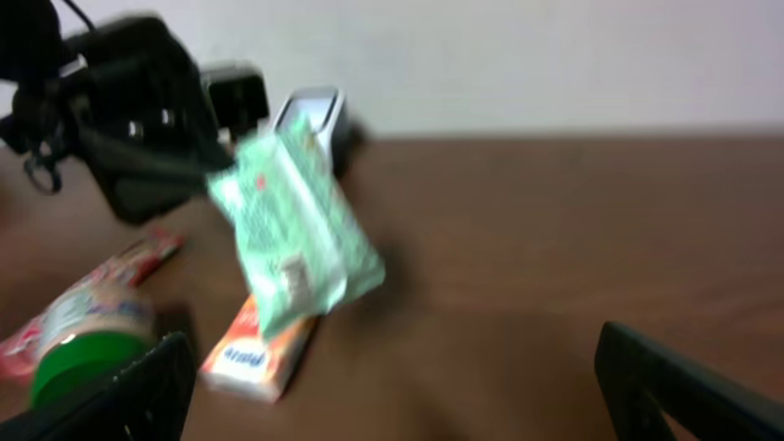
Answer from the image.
Input: Would you say the orange box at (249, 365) is less than 10cm from the gripper's fingertips? Write 1 for yes and 0 for no.
Output: 0
